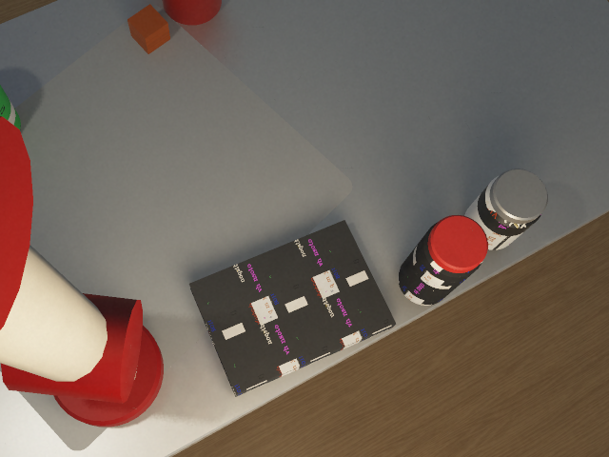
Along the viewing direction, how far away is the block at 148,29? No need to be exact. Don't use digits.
eight hundred eighty-seven millimetres
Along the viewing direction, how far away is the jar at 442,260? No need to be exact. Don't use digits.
seven hundred four millimetres
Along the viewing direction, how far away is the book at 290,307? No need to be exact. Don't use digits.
eight hundred five millimetres
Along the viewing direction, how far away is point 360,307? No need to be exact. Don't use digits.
eight hundred eleven millimetres
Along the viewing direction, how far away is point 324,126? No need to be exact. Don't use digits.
nine hundred five millimetres
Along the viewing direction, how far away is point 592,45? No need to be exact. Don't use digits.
nine hundred seventy-six millimetres
